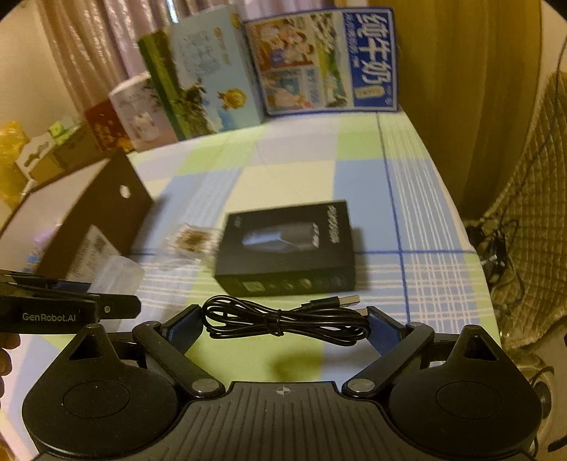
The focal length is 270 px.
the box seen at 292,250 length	12.2 cm.
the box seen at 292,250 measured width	8.4 cm.
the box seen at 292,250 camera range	22.8 cm.
